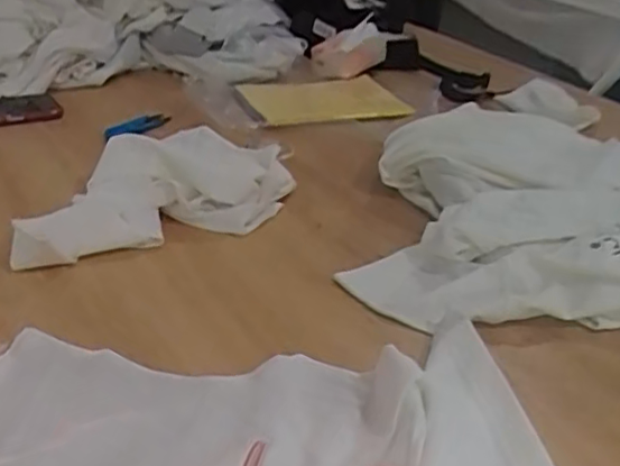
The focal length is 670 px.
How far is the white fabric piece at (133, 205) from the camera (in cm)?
72.3
